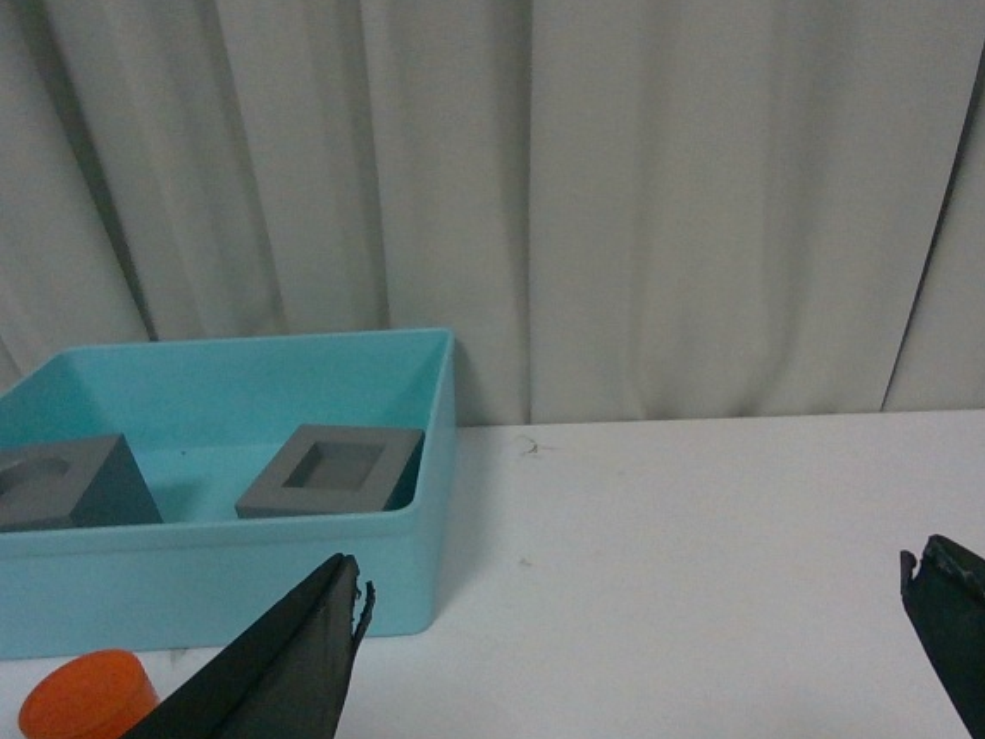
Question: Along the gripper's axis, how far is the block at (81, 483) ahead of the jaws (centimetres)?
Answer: About 26 cm

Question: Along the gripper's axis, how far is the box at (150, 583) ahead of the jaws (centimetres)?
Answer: About 20 cm

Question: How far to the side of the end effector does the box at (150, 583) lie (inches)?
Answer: Left by 9 in

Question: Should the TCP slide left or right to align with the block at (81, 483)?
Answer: Left

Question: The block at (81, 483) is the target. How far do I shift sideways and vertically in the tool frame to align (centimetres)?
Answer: Left by 30 cm, down by 18 cm

